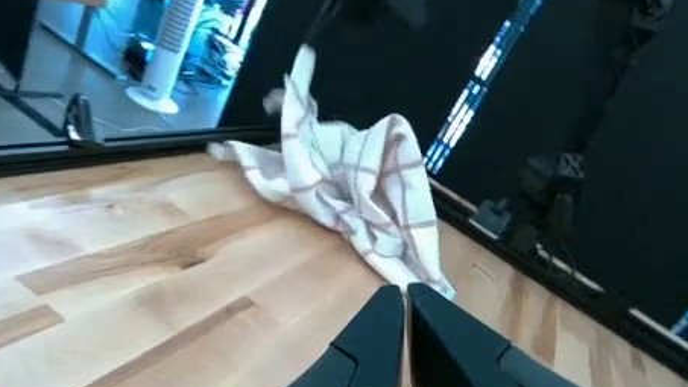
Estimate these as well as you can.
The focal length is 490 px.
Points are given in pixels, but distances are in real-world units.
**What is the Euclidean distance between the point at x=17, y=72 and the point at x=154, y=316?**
They're about 3258 millimetres apart.

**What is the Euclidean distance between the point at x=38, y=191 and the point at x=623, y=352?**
They're about 703 millimetres apart.

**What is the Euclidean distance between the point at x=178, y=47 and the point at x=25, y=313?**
They're about 3627 millimetres apart.

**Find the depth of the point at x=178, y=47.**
The depth is 3600 millimetres.

